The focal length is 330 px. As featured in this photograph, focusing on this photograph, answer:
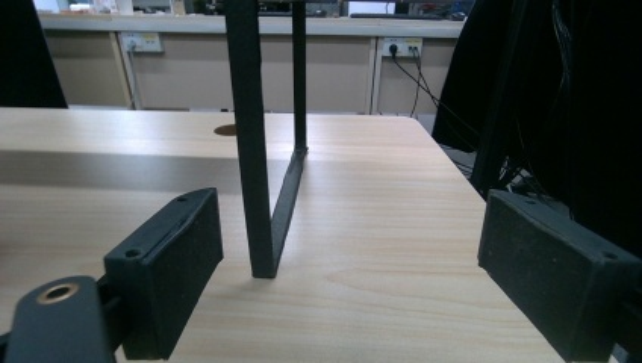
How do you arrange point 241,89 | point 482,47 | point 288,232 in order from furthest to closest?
1. point 482,47
2. point 288,232
3. point 241,89

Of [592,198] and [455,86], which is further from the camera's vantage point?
[455,86]

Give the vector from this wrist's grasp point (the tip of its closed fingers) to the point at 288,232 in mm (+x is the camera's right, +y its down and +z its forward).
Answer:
(-26, 20, 62)

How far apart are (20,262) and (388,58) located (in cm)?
108.7

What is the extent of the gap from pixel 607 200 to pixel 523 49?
0.365 meters

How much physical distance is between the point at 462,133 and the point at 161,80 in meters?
0.986

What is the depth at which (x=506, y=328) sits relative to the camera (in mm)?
122

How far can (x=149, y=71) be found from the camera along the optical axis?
107.1 cm

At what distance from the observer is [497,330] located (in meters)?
0.121

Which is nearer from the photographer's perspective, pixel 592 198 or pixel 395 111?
pixel 592 198

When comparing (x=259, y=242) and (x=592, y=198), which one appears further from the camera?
(x=592, y=198)

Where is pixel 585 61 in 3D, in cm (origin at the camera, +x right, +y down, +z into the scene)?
(50.1, -22.8, 61.9)

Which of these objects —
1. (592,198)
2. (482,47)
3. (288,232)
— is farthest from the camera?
(482,47)

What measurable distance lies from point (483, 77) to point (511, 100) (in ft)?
0.586

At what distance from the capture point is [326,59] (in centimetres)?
109.4

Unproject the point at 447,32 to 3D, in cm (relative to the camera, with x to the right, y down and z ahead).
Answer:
(39.3, -46.3, 101.6)

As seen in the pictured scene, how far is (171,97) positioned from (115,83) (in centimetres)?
18.5

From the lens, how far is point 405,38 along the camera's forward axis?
1.035 m

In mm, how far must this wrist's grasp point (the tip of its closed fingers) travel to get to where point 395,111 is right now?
1129

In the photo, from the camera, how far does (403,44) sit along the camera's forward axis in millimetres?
1044

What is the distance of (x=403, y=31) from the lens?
1.016 meters

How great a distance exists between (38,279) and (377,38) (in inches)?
42.49

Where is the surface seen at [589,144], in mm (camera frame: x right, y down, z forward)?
(517, -71, 627)

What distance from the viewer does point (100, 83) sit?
43.00 inches

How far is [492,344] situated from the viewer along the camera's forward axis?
116 millimetres

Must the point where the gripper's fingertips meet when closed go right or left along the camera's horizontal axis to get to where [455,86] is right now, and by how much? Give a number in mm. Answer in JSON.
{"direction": "right", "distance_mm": 388}
